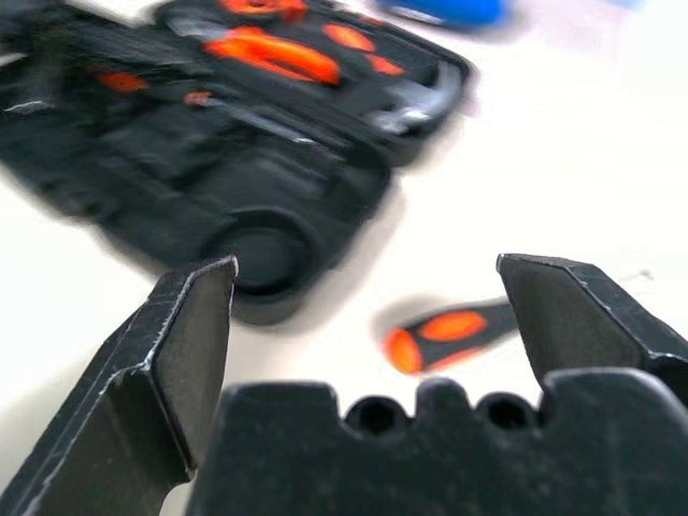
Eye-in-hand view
- Is it point column 125, row 113 or point column 576, row 268 that's closer to the camera?
= point column 576, row 268
- Tell me: point column 103, row 27 or point column 625, row 372, which is nearer the camera?
= point column 625, row 372
- How do point column 41, row 329 and point column 275, row 124 compare, which is closer to the camera?
= point column 41, row 329
- distance from camera to point column 462, row 395, in cm? A rough figure will do. Number only.
= 6
